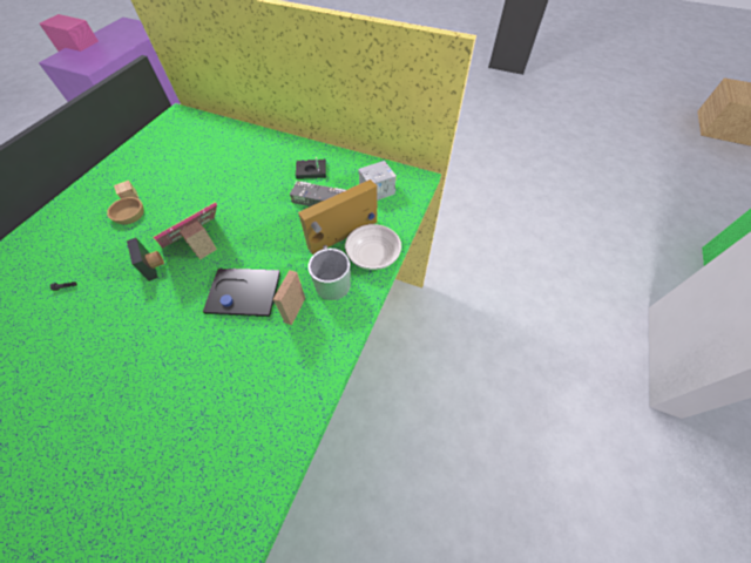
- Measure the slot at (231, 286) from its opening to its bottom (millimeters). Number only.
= 4
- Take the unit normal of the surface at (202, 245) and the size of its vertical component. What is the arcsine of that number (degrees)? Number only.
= 0
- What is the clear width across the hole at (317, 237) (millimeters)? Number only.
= 33
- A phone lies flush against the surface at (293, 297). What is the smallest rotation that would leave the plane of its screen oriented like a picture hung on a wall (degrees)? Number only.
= 0
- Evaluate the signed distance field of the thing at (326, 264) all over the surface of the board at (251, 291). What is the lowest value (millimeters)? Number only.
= 88
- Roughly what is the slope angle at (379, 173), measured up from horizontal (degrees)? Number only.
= 0
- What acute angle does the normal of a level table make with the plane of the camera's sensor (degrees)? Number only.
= 57
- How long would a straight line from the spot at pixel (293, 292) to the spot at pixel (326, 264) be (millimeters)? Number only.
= 121
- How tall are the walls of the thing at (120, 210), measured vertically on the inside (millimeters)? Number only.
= 21
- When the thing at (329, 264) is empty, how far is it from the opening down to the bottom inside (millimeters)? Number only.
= 78
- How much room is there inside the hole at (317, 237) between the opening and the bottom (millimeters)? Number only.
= 21
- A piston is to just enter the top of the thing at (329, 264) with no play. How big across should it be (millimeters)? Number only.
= 82
